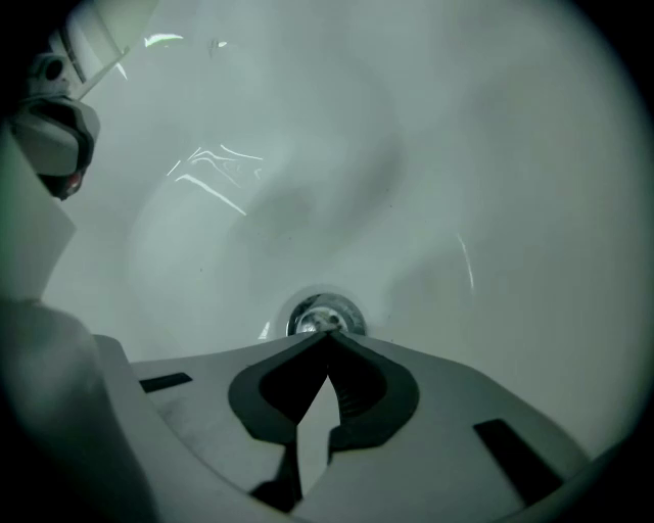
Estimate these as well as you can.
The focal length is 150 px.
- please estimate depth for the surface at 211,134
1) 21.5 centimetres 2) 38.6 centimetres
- 1)
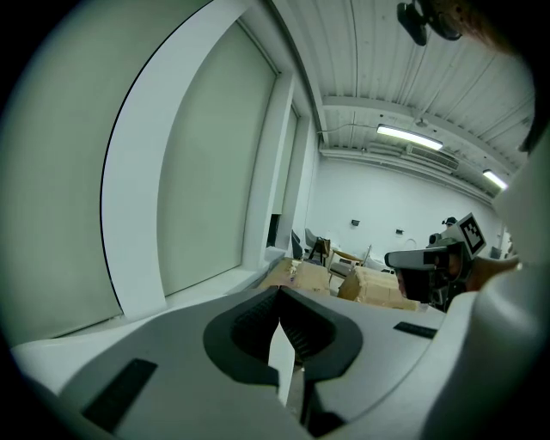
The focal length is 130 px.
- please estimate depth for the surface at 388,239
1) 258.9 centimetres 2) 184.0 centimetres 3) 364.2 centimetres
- 1)
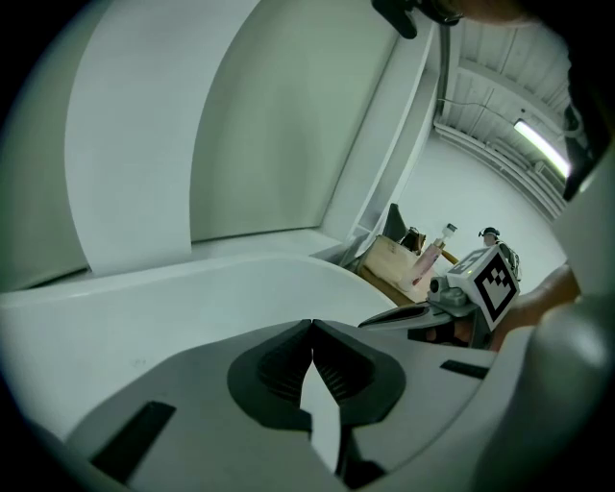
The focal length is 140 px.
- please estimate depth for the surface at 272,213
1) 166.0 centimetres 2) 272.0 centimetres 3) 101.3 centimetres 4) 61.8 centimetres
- 4)
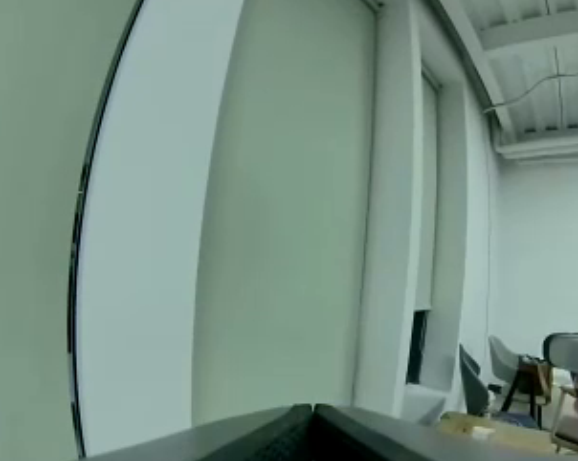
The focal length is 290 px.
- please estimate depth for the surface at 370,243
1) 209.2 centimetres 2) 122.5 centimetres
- 2)
